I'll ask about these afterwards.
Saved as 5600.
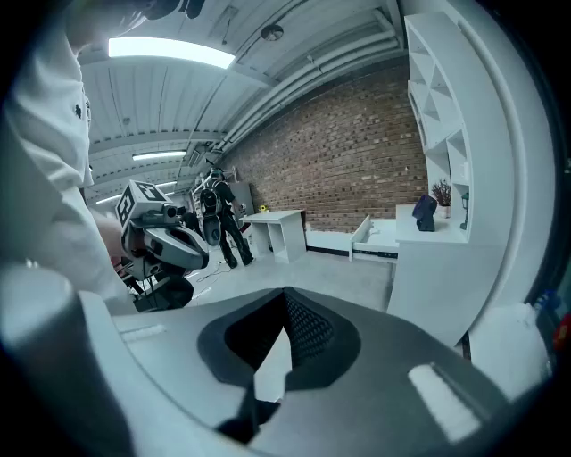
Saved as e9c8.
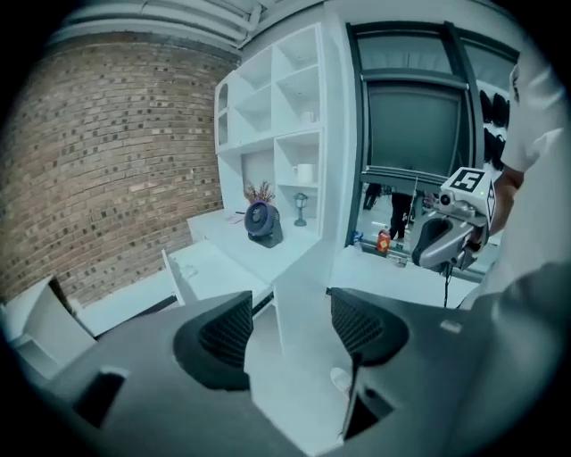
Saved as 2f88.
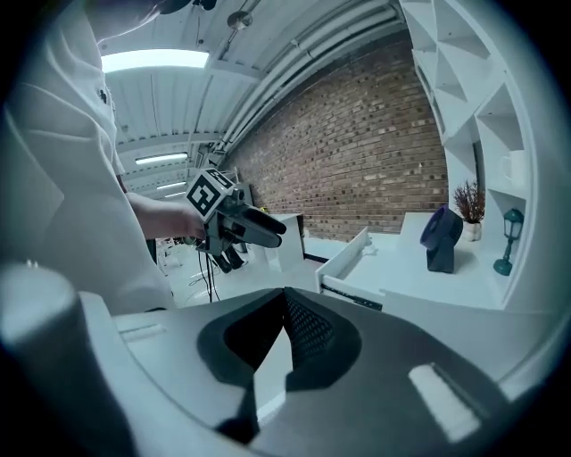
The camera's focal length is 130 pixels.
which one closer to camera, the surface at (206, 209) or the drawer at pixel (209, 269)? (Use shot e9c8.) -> drawer at pixel (209, 269)
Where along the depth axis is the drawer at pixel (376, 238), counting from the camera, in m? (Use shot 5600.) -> 0.89
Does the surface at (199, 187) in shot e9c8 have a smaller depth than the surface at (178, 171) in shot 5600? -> yep
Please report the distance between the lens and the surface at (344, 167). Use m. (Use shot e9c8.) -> 0.73
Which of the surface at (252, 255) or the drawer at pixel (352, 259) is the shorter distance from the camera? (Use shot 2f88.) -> drawer at pixel (352, 259)
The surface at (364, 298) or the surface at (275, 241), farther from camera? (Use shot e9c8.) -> surface at (275, 241)
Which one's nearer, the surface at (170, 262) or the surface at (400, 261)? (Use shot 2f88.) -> surface at (400, 261)
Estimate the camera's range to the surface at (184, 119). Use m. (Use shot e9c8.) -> 0.78
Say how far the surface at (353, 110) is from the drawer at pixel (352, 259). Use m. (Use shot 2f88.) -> 1.42
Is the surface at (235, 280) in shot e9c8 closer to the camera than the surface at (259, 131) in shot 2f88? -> yep
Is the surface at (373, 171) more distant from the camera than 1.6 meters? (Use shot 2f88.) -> nope
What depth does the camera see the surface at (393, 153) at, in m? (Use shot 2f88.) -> 0.95
